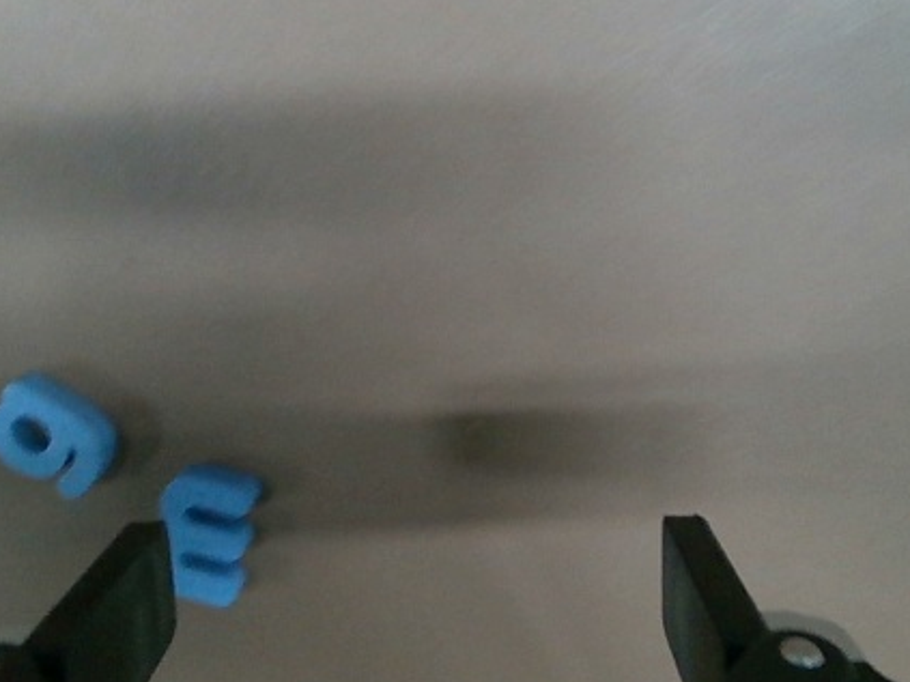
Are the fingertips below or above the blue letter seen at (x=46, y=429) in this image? below
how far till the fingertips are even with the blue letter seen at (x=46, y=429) ~6.9cm
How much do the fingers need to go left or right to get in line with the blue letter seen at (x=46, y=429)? 10.8cm to the left
